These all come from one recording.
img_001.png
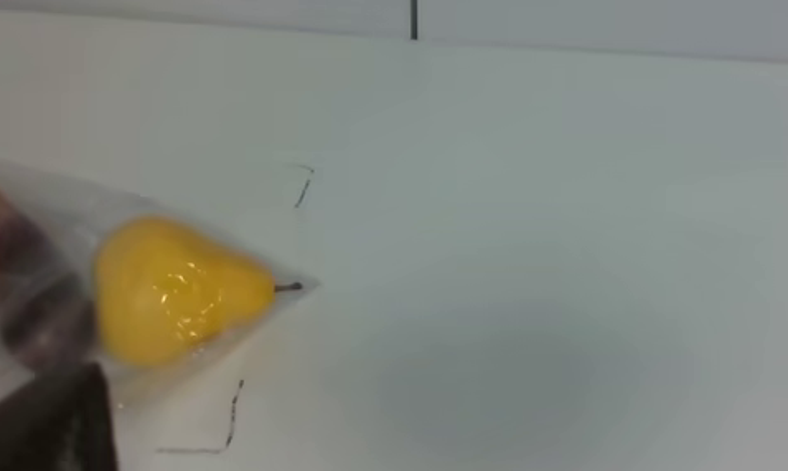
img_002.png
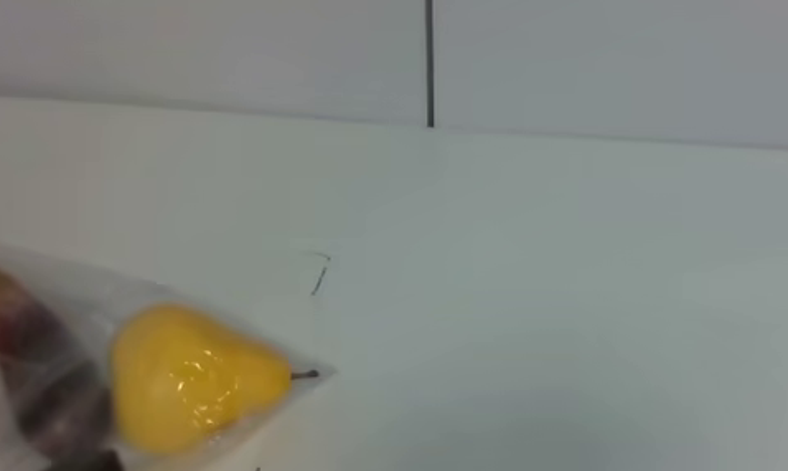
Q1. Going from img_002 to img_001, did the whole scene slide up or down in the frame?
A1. Up.

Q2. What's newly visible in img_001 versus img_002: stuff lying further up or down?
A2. Down.

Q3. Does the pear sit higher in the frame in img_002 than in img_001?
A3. No.

